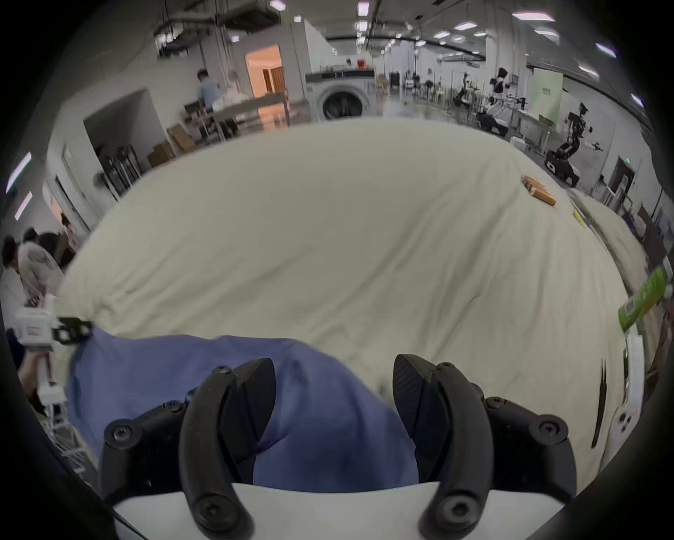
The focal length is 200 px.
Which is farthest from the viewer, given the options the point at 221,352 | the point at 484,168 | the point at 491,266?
the point at 484,168

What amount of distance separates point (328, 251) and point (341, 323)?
8.4cm

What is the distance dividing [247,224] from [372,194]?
18.6 cm

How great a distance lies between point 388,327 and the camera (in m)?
0.159

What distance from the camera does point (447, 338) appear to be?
146 mm

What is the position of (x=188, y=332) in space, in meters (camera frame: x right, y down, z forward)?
(-0.161, 0.068, 0.171)

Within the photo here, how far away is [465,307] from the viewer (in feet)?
0.520

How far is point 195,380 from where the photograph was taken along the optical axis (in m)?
0.132

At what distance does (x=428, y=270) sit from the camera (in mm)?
187

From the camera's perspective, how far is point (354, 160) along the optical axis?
351mm

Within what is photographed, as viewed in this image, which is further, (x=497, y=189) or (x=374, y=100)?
(x=374, y=100)

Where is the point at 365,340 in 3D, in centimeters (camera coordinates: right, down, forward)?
(2.3, 5.7, 15.5)

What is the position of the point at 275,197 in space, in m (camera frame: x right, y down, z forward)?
(-0.100, -0.117, 0.298)

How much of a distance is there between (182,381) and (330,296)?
16.8 centimetres

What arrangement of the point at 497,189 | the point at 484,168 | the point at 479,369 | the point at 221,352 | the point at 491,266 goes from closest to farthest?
1. the point at 479,369
2. the point at 221,352
3. the point at 491,266
4. the point at 497,189
5. the point at 484,168

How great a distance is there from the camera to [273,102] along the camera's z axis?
135.3 cm

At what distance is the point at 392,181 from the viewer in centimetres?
29.0

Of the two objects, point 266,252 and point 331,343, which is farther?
point 266,252

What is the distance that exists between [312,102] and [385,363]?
196.6cm

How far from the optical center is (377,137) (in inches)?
16.82

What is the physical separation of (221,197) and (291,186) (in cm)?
15.2

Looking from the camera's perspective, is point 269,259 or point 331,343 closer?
point 331,343

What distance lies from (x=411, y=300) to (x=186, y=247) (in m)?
0.322
